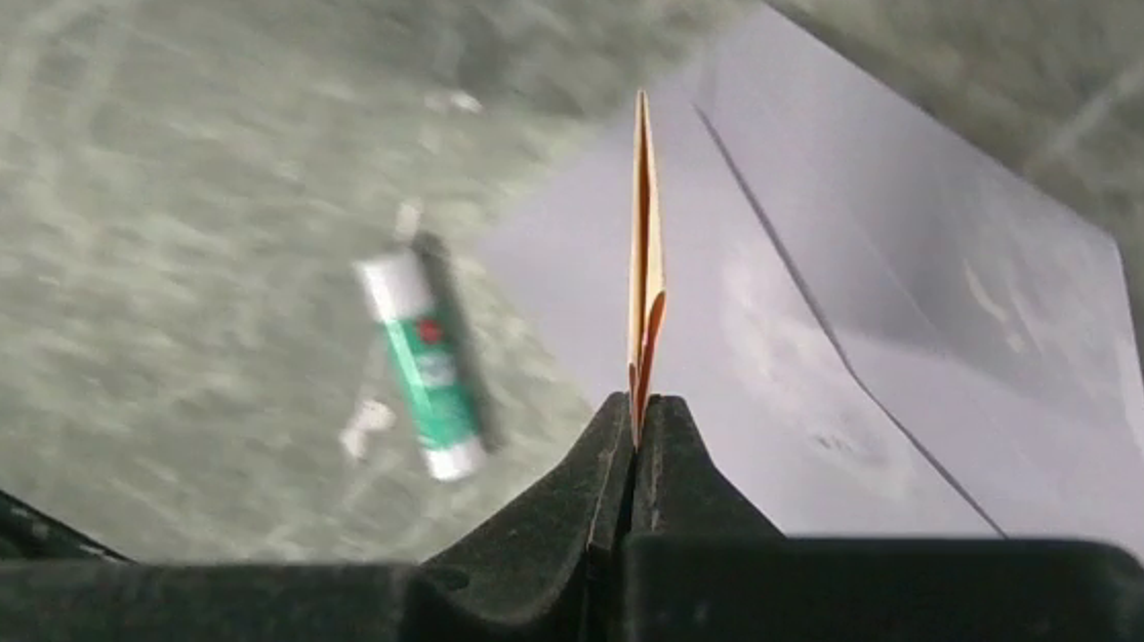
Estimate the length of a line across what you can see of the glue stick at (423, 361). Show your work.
Actual size: about 8.2 cm
Opposite edges: (386, 255), (464, 477)
Size in pixels = sqrt((464 - 386)^2 + (477 - 255)^2) = 235 px
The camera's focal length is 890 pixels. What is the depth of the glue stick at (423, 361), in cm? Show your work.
Distance from the camera = focal length * actual size / size in pixels = 890 * 8.2 / 235 = 31.1 cm
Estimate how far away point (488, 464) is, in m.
0.329
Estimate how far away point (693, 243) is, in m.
0.282
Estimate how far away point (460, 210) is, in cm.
30.3
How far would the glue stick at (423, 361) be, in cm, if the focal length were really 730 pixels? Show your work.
Distance from the camera = focal length * actual size / size in pixels = 730 * 8.2 / 235 = 25.5 cm
